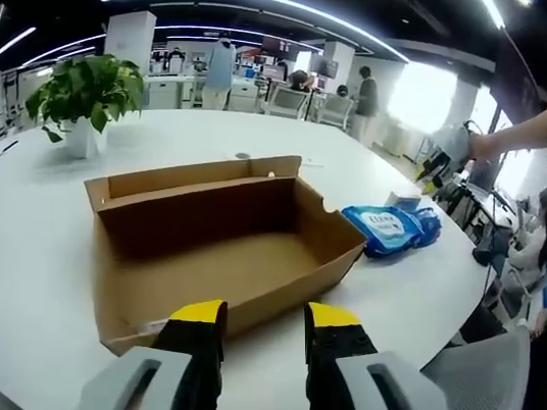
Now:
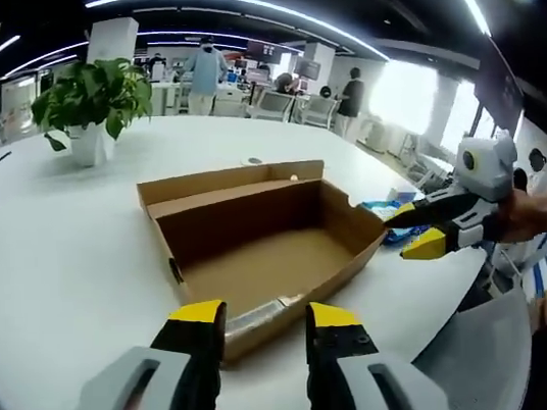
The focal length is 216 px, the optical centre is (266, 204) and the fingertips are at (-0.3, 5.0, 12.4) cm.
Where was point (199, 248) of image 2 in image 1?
[165, 243]
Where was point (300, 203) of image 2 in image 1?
[269, 203]
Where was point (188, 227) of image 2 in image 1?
[150, 221]
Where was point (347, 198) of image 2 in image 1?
[322, 200]
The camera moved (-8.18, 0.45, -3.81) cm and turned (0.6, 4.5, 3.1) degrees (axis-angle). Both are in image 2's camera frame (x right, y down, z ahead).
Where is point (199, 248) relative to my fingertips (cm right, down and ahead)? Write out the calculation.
Match in image 1: (165, 243)
Lens distortion: too large to triangulate
Depth by eye ≈ 28.1 cm
Right of the camera ≈ -9.1 cm
Down from the camera ≈ 6.1 cm
From the fingertips = (right, down, depth) - fingertips = (-9.1, 6.1, 28.1) - (-0.3, 5.0, 12.4) = (-8.8, 1.1, 15.7) cm
Between the fingers? no
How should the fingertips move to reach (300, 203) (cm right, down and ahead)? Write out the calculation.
Match in image 1: (269, 203)
Lens distortion: small
With the camera's turn undone = (269, 203) rotated by (-0.6, -4.5, -3.1) degrees = (252, 206)
Shift in x = 252 - 300 = -48 px
Pixels from centre = 252 - 266 = -14 px
Depth = (focal length · move right - pixels from centre · move ahead) / shift = (216 · (-8.18) - (-14) · (-3.81)) / (-48) = (-1766.88 - 53.34) / (-48) = -1820.22 / (-48) = 37.9 cm
Right of the camera ≈ 6.1 cm
Down from the camera ≈ -0.1 cm
From the fingertips = (right, down, depth) - fingertips = (6.1, -0.1, 37.9) - (-0.3, 5.0, 12.4) = (6.4, -5.1, 25.5) cm
Between the fingers? no
